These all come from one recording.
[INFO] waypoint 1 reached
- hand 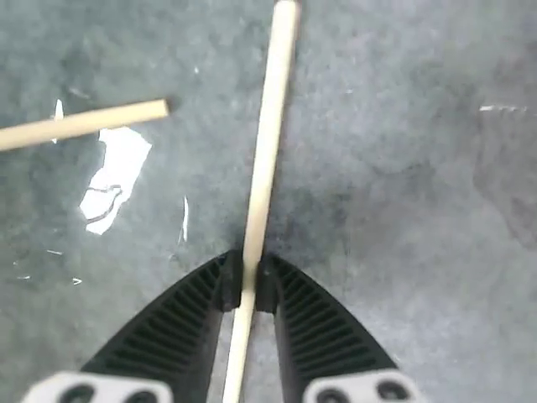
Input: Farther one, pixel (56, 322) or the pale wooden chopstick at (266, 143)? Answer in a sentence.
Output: In terms of distance to the camera, between pixel (56, 322) and the pale wooden chopstick at (266, 143) the larger belongs to pixel (56, 322).
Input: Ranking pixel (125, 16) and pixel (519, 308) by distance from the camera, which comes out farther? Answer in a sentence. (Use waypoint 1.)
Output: As for pixel (125, 16) and pixel (519, 308), the farther away is pixel (519, 308).
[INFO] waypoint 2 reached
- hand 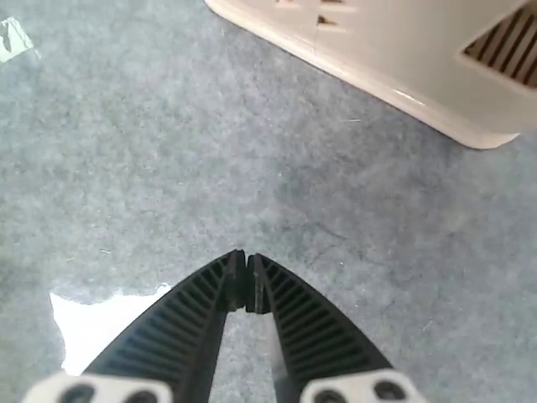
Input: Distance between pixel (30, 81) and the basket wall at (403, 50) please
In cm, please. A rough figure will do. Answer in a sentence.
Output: The real-world distance between pixel (30, 81) and the basket wall at (403, 50) is approximately 15 cm.
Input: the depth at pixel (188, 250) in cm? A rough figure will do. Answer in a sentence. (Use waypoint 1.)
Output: Pixel (188, 250) has a depth from the camera of 11 cm.
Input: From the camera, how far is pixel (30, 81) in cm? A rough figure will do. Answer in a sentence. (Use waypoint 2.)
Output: The distance from the camera to pixel (30, 81) is 16 cm.
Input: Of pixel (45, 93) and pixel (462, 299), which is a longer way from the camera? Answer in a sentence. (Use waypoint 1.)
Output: Of the pair pixel (45, 93) and pixel (462, 299), the one farther out is pixel (462, 299).
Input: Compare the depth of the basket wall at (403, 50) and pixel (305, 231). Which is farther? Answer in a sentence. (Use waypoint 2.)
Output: Of the basket wall at (403, 50) and pixel (305, 231), the one sitting further away is pixel (305, 231).
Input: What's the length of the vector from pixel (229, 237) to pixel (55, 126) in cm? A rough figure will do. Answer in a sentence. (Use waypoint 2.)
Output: The distance from pixel (229, 237) to pixel (55, 126) is 9 cm.
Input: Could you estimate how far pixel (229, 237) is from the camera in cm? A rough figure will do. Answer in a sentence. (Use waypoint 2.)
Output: Looking through the camera, pixel (229, 237) is about 16 cm away.
